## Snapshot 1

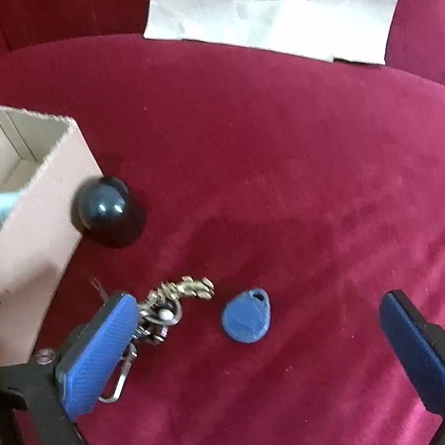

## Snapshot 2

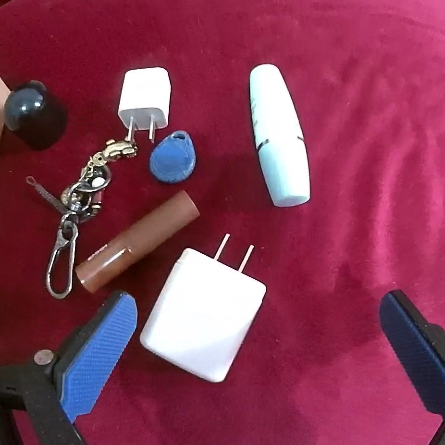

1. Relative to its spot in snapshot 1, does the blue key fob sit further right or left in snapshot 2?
left
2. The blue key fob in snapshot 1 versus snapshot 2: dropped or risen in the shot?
dropped
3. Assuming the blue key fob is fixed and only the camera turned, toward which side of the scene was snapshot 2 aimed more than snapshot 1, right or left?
right
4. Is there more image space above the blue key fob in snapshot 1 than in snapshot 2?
yes
